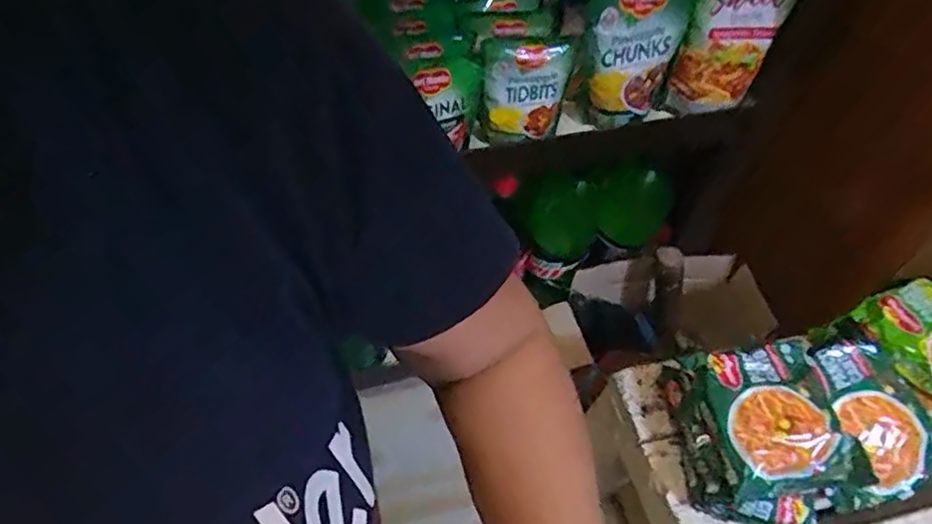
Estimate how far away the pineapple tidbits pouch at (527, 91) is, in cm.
63.0
